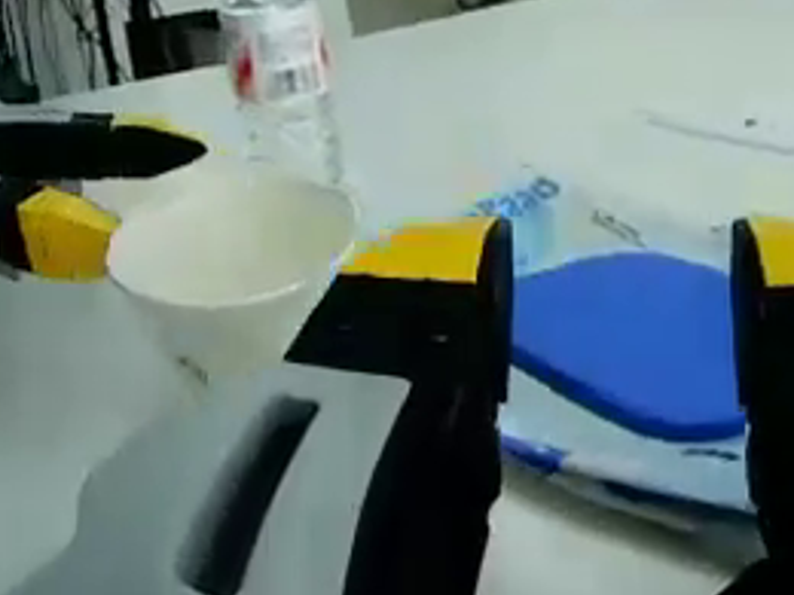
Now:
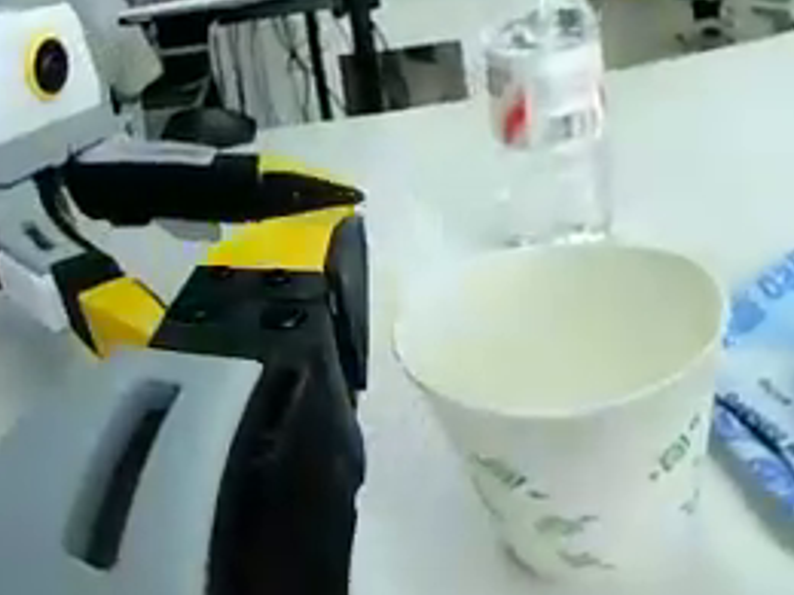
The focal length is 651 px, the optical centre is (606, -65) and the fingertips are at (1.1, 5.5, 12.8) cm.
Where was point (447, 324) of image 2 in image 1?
[151, 247]
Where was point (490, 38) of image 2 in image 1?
out of view
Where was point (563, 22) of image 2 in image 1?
out of view
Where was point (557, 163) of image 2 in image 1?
[283, 117]
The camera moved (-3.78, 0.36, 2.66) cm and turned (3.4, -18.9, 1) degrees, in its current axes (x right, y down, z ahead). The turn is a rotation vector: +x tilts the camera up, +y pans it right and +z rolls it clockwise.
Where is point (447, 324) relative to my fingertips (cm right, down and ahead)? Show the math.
In image 1: (151, 247)
Lens distortion: too large to triangulate
Estimated depth ~ 14.0 cm
Right of the camera ~ -4.0 cm
Down from the camera ~ 9.9 cm
From the fingertips = (right, down, depth) - fingertips = (-4.0, 9.9, 14.0) - (1.1, 5.5, 12.8) = (-5.1, 4.4, 1.2) cm
Would the fingertips close on that exact spot? no
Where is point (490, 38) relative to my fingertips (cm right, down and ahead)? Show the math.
In image 1: out of view, so can't triangulate
Estimated depth ~ 32.7 cm
Right of the camera = (x - centre x) * depth / focal length = (490 - 606) * 32.7 / 651 = -5.8 cm
Down from the camera = (y - centre y) * depth / focal length = (38 - (-65)) * 32.7 / 651 = 5.2 cm
From the fingertips = (right, down, depth) - fingertips = (-5.8, 5.2, 32.7) - (1.1, 5.5, 12.8) = (-6.9, -0.3, 19.9) cm
Would the fingertips close on that exact spot? no
